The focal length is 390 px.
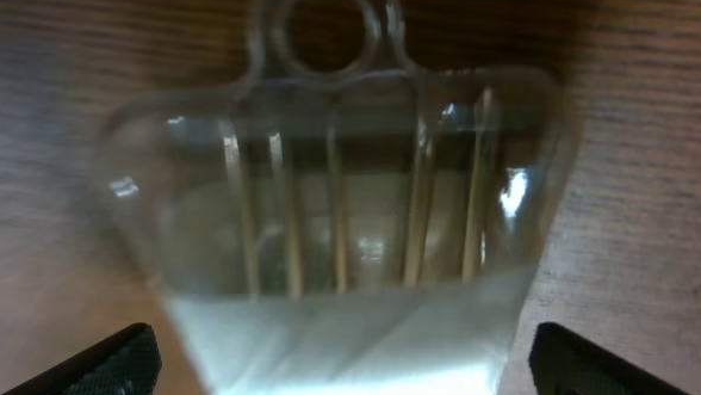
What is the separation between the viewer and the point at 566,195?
0.293 ft

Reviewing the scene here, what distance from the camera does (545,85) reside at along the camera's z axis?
76 mm

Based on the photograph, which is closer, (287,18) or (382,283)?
(287,18)

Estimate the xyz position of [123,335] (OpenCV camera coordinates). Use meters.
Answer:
(-0.050, 0.030, 0.082)

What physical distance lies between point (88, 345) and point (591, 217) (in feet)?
0.506

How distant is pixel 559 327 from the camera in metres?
0.087

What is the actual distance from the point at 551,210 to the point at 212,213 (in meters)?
0.080

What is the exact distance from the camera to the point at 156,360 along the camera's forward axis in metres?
0.095

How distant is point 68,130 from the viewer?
8.5 centimetres

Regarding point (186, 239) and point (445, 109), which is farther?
point (186, 239)

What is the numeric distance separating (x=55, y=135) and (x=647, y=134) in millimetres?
129

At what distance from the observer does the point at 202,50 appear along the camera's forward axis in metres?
0.075

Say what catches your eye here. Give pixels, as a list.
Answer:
- clear plastic pack (342, 228)

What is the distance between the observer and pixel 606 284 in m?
0.103

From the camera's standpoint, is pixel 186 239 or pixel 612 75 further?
pixel 186 239

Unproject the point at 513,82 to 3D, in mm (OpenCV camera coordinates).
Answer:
(31, -22, 75)

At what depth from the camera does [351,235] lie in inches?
3.66

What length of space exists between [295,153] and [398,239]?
3.2cm
